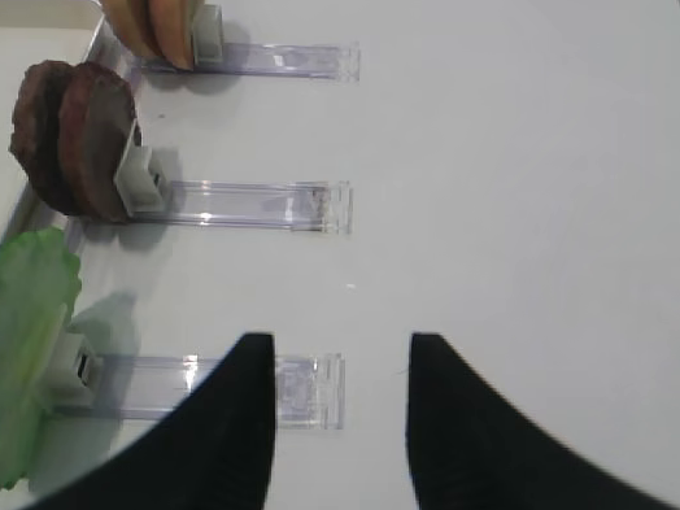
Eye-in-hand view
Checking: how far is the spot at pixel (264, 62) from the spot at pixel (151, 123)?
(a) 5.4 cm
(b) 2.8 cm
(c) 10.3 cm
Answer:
c
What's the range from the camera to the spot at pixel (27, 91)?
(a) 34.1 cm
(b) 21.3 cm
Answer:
a
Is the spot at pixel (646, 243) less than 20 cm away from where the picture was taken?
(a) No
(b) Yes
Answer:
a
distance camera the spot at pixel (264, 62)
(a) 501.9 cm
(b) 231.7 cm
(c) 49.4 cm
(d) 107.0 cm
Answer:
c
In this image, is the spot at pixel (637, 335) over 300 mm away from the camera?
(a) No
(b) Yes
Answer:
b
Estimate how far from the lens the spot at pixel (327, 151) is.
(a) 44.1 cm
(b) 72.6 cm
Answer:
a
